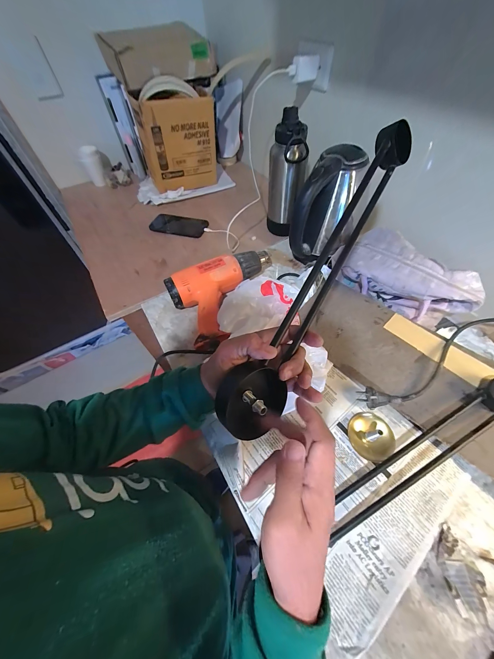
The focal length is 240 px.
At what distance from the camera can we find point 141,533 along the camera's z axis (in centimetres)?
23.4

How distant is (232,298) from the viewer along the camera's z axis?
17.55 inches

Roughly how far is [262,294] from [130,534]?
38.1 cm

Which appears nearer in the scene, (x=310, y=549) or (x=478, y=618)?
(x=310, y=549)

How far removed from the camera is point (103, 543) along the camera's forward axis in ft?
0.66

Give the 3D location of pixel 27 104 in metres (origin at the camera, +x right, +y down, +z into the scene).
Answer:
(-0.609, -0.626, 0.662)

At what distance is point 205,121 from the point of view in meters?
0.70

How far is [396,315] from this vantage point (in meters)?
0.46

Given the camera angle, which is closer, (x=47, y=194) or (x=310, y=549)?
(x=310, y=549)

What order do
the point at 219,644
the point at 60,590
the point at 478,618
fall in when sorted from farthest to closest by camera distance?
the point at 478,618 → the point at 219,644 → the point at 60,590

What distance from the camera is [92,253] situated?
2.411 feet

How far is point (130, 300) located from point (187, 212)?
0.35 metres

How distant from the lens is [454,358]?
15.51 inches

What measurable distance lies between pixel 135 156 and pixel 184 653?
1.13 metres

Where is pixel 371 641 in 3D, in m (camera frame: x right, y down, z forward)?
(0.134, 0.338, 0.258)

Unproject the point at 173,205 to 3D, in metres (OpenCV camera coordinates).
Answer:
(-0.239, -0.403, 0.777)

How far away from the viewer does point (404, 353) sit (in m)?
0.42

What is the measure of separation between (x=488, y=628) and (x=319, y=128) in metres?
1.09

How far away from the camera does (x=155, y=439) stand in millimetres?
304

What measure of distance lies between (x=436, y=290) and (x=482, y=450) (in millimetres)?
240

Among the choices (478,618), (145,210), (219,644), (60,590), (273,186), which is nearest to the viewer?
(60,590)

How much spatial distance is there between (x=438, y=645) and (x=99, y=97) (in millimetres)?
1368

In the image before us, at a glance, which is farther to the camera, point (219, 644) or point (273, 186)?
point (273, 186)
